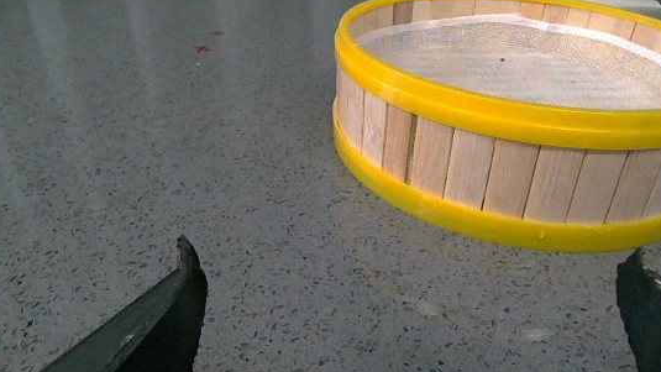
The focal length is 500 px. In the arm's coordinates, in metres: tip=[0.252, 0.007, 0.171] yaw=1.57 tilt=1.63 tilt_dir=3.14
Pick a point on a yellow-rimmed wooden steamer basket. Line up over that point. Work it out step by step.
Yellow-rimmed wooden steamer basket: pixel (540, 176)
Going straight down, the gripper lands: below the image
Error right in the image ≈ 0.064 m
Error up in the image ≈ 0.097 m
Image right, in the arm's axes = (cos(yaw), sin(yaw)) = (cos(1.57), sin(1.57)) = (0.001, 1.000)
Image up, in the arm's axes = (-sin(yaw), cos(yaw)) = (-1.000, 0.001)
Move = error right * image right + error up * image up = 0.064 * (0.001, 1.000) + 0.097 * (-1.000, 0.001) = (-0.097, 0.064) m
New position = tip + move = (0.252, 0.007) + (-0.097, 0.064) = (0.155, 0.071) m
Distance to move = sqrt((-0.097)^2 + 0.064^2) = 0.116 m
Lined up to begin with (within 0.02 m)? 0.116 >= 0.02, so no
